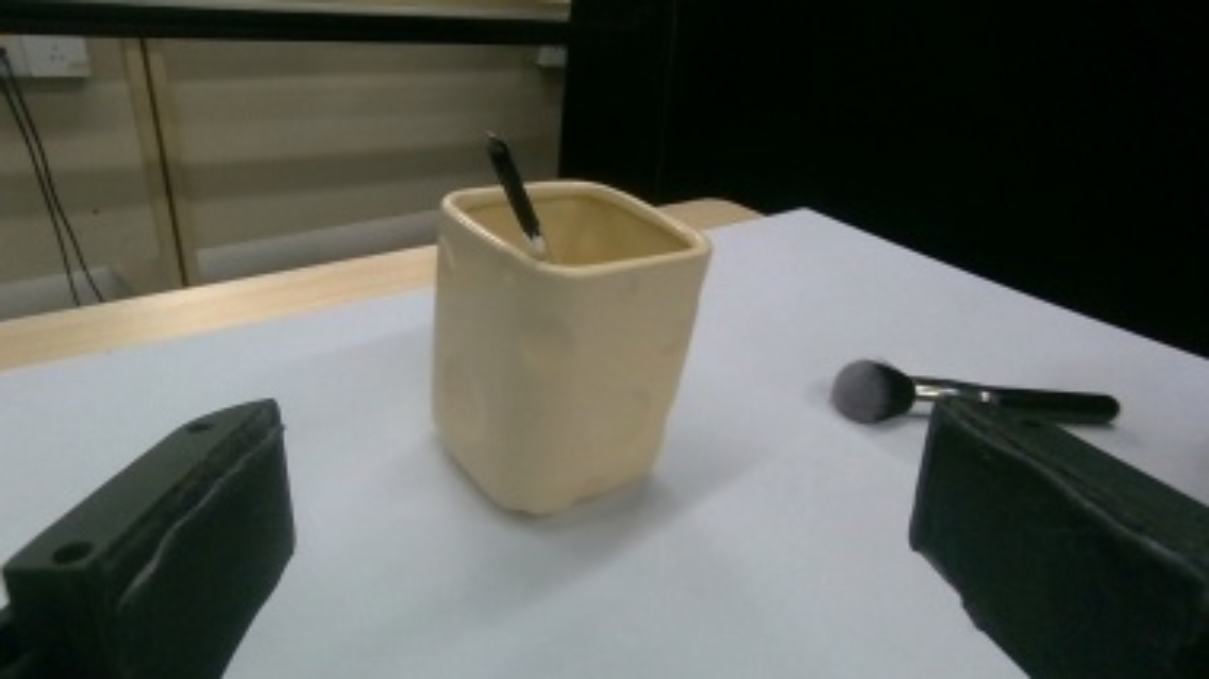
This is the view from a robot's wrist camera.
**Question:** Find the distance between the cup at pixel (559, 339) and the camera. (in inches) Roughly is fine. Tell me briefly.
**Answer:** Seen from the camera, the cup at pixel (559, 339) lies at a depth of 9 inches.

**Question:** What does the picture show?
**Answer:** A cream-coloured, rounded-square cup stands on a white surface between two dark gripper fingers, with a brush lying to its right.

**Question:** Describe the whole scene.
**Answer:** A pale yellow cup holding a thin dark-handled item stands on a white covering over a light wooden table. A black-handled brush with a fluffy grey head lies to the right, and two dark gripper fingers reach in from the lower corners. Behind the table are a beige wall with a socket and cables on the left and a black area on the right.

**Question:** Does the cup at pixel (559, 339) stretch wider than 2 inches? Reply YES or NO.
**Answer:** YES

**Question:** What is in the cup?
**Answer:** A thin item with a dark handle is standing in the cup.

